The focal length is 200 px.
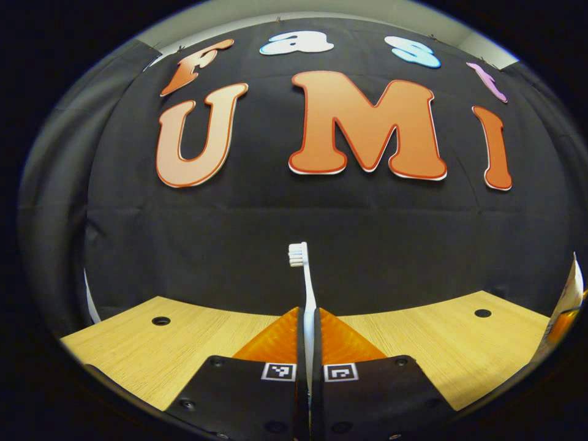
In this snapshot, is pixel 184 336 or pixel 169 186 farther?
pixel 169 186

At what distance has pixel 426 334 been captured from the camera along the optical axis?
0.302 metres

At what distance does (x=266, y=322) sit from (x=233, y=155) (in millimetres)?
470

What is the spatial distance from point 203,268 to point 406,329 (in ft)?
1.781

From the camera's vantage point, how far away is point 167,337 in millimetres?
313

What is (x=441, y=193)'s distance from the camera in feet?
1.233

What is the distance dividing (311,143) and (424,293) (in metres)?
0.525

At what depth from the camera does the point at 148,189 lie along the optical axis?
0.459 m

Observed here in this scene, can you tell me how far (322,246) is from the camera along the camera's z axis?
422 millimetres

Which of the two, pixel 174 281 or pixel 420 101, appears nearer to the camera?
pixel 420 101

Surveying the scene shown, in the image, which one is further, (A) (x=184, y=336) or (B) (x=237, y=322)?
(B) (x=237, y=322)

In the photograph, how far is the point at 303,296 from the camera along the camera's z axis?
0.446m

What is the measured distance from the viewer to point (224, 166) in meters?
0.420

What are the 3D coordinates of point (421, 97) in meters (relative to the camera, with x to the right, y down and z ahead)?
(0.331, -0.381, 0.338)

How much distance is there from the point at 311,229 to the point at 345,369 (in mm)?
365

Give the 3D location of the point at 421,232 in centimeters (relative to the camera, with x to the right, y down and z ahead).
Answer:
(30.3, 3.1, 39.4)

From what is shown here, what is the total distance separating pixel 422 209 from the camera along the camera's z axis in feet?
1.271

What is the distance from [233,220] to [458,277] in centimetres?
64.1

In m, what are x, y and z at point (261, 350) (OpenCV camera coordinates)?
(-0.018, 0.076, 0.080)

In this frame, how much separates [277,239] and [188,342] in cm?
35.8

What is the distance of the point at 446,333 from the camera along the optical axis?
280 mm
